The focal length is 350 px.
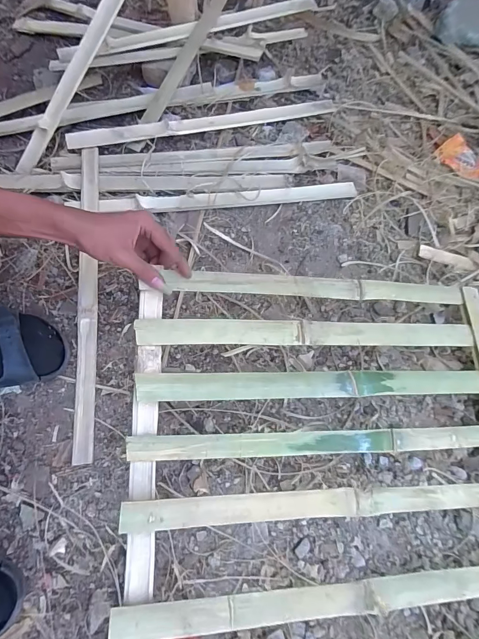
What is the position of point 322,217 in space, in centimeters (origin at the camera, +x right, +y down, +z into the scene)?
(13.7, -17.7, 61.4)

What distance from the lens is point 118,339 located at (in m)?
0.505

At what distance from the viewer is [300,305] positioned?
0.563m

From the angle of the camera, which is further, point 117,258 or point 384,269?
point 384,269

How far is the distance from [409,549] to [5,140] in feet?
2.845

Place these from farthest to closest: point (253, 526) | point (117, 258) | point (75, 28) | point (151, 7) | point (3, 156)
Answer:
point (151, 7), point (75, 28), point (3, 156), point (253, 526), point (117, 258)

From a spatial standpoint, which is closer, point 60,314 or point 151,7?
point 60,314

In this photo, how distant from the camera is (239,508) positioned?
36.5cm

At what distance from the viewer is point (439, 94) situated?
0.750 meters

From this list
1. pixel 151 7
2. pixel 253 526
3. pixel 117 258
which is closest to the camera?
pixel 117 258

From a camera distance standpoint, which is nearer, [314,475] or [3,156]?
[314,475]

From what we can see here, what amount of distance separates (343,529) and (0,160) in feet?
2.488

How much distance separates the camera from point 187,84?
64.3 cm

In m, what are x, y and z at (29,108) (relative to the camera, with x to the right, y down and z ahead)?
(-0.381, -0.384, 0.579)

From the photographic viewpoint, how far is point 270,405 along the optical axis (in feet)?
1.653

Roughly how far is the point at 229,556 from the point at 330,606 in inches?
4.85

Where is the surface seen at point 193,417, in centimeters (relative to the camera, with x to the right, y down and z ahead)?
(-6.6, 13.2, 48.6)

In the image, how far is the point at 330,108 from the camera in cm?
68.4

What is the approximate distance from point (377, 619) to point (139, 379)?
0.395 m

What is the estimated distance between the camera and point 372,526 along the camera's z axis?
1.556 ft

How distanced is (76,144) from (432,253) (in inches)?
24.63

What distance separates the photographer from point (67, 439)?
453 mm

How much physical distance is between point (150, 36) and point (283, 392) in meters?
0.674
